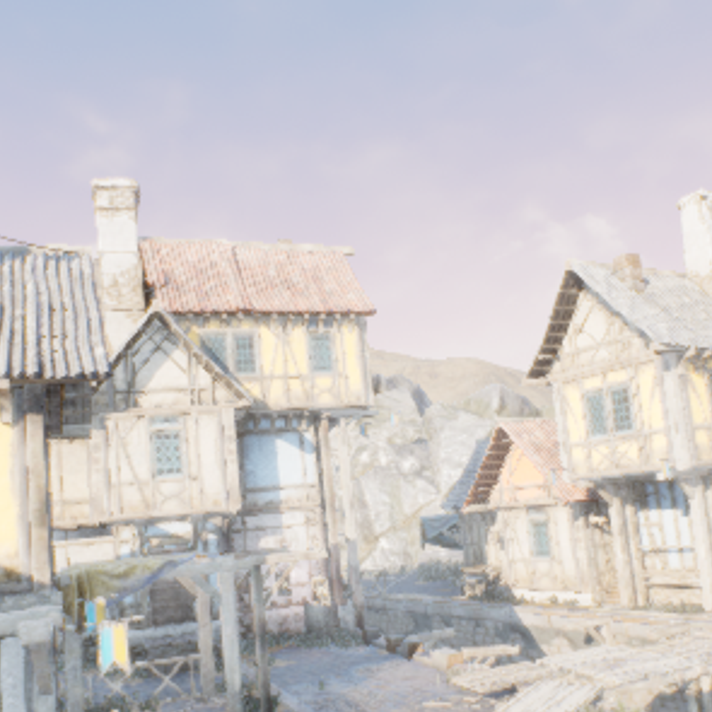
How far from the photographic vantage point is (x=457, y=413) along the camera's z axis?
60.4 m

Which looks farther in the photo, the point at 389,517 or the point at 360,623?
the point at 389,517

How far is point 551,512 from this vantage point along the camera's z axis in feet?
84.9

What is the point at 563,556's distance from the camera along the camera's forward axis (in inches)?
997

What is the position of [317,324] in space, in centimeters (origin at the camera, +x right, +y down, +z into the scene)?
(-125, -87, 2461)

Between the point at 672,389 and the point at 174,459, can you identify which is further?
the point at 174,459

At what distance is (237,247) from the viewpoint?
86.2ft

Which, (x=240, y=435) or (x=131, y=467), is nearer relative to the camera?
(x=131, y=467)

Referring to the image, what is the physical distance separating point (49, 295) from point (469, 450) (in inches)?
1869

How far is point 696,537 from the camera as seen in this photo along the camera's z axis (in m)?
20.3

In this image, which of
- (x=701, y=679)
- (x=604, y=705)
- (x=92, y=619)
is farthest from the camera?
(x=701, y=679)

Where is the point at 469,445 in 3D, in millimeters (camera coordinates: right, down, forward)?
(8458, 6967, 57736)

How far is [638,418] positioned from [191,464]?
12374 millimetres

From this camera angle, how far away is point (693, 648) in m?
15.4

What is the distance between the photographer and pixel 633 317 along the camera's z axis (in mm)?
20178

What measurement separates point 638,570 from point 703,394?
226 inches

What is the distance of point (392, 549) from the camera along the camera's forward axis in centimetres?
5507

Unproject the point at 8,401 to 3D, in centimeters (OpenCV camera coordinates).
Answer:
(-480, 68, 1053)

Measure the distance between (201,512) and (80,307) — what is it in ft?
34.4

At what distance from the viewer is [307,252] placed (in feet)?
89.4

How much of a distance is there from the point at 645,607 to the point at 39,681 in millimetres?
18109

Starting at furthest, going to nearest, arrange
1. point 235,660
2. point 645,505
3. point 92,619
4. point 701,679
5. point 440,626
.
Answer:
point 440,626
point 645,505
point 701,679
point 235,660
point 92,619

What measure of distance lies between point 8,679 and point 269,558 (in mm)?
5345
